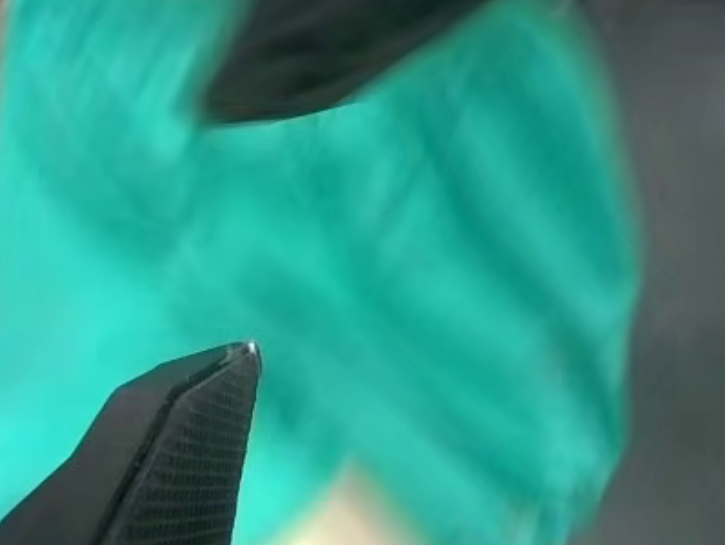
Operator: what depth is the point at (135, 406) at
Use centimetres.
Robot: 7.9 cm
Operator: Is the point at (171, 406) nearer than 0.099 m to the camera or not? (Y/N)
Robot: Y
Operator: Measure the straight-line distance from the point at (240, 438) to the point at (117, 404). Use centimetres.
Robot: 2.5 cm
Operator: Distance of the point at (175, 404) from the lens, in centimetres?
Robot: 7.9 cm
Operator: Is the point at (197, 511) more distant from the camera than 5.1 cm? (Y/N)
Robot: Y
